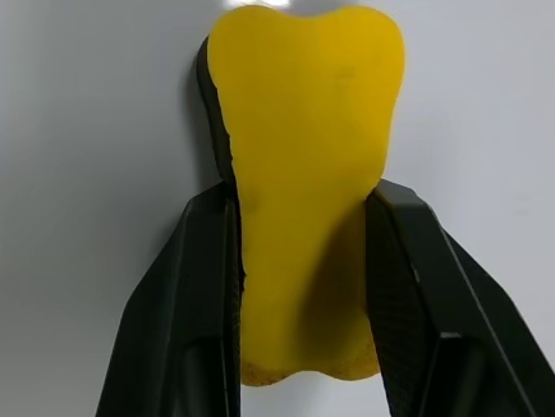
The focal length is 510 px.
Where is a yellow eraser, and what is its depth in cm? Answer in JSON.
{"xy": [304, 140], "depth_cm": 8.4}
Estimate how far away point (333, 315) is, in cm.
9.0
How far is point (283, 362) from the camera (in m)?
0.091
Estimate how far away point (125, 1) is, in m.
0.095
